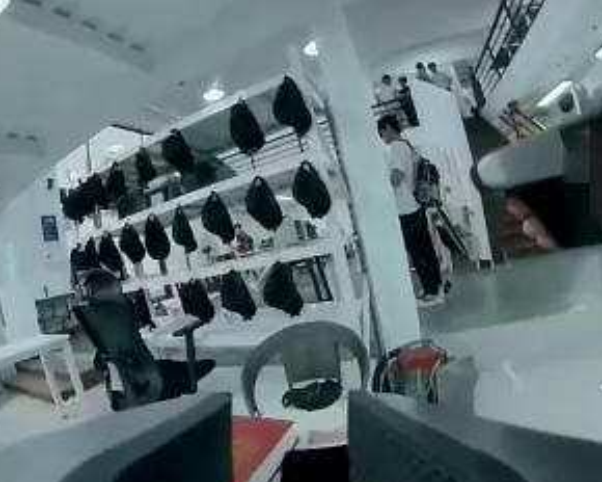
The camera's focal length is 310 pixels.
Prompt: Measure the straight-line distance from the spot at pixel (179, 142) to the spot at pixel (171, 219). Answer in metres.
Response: 0.46 m

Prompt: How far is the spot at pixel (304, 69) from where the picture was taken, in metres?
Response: 1.40 m

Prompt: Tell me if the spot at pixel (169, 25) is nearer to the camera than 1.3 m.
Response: No

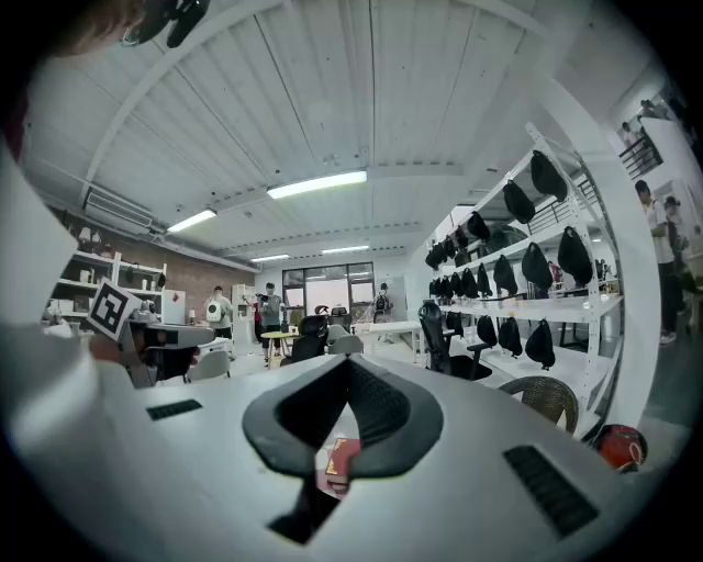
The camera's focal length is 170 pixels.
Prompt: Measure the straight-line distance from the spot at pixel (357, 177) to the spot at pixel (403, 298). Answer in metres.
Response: 3.55 m

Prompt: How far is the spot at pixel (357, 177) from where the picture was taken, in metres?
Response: 1.65 m

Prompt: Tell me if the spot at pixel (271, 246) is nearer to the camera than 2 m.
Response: No

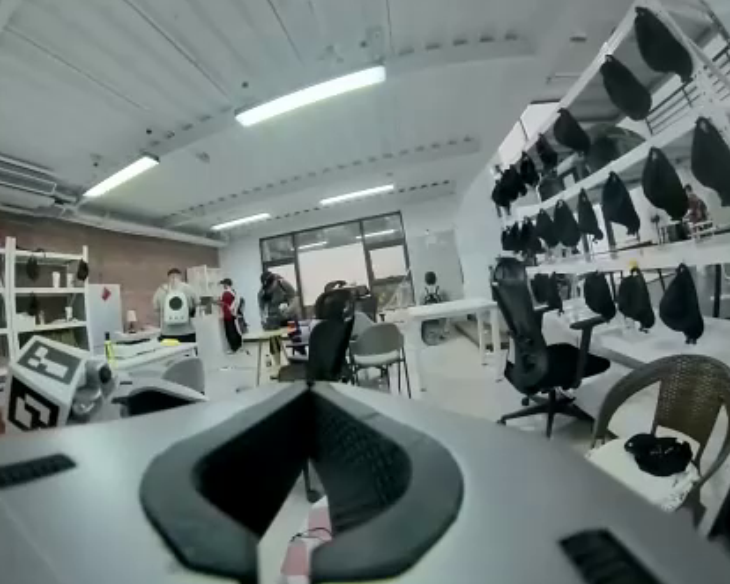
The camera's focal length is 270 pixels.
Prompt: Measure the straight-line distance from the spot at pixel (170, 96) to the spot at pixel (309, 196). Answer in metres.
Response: 2.79 m

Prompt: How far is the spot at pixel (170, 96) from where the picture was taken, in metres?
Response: 1.43 m

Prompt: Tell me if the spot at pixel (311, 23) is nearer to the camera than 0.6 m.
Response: No

